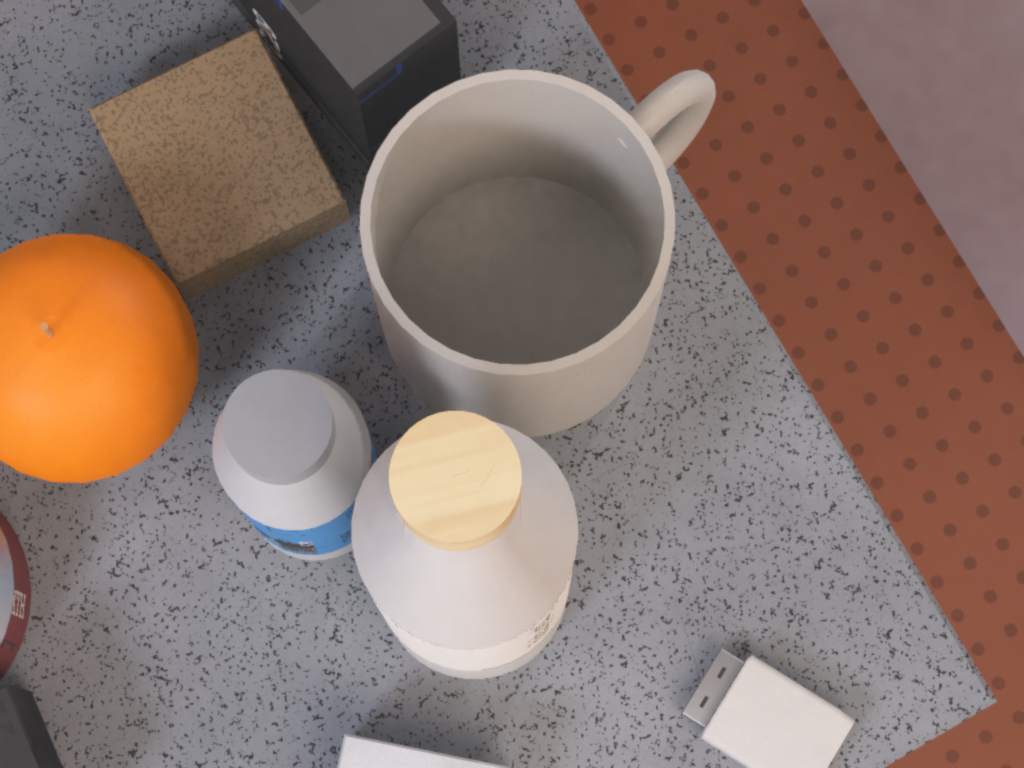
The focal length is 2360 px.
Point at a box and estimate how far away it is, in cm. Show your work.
Pixel: (220, 164)
Edges: (174, 68), (269, 259)
Size in the image = √((269 - 174)² + (259 - 68)²) = 213 px
True size ≈ 6.9 cm
Distance = focal length · true size / size in the image = 2360 · 6.9 / 213 = 76.5 cm
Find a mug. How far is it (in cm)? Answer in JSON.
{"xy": [525, 241], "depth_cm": 77.6}
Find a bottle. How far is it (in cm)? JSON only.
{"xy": [294, 460], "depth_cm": 63.9}
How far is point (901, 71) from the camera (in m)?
1.409
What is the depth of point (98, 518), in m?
0.763
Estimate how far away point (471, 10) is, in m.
0.796
